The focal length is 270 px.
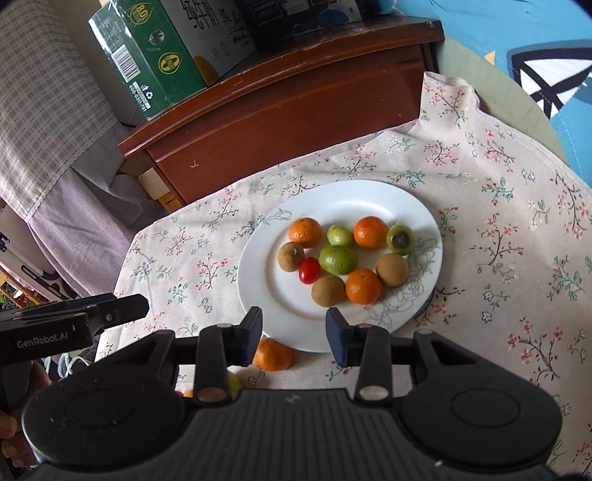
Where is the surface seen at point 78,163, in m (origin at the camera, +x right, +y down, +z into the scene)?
(-0.471, -0.188, 0.453)

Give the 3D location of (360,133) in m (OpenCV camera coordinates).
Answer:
(0.100, -0.167, 0.369)

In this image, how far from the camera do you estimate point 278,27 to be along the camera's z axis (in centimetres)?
42.8

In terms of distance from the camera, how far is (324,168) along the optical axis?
1.225ft

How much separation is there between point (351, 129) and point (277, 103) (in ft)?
0.367

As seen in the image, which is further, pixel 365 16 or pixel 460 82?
pixel 365 16

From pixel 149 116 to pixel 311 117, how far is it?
233 millimetres

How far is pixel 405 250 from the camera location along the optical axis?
0.706 ft

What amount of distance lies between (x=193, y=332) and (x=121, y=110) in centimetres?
74.3

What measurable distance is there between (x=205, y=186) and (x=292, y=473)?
0.443m

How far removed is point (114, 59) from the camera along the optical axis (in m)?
0.249

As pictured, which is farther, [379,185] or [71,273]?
[71,273]

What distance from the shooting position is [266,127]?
358mm

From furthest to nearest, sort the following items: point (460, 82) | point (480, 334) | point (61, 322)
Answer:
point (460, 82) → point (480, 334) → point (61, 322)

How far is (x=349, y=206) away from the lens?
30.5 cm

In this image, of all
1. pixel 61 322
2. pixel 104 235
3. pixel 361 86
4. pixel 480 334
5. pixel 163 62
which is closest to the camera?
pixel 61 322

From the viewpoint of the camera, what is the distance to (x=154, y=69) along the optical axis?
0.884 feet

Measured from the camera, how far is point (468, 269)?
0.204 meters

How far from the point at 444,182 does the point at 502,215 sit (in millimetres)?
77

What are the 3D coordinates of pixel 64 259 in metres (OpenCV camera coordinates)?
(-0.584, 0.027, 0.529)

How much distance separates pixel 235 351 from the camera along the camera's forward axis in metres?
0.095

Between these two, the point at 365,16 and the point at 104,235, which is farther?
the point at 104,235

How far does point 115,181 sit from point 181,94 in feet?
1.131
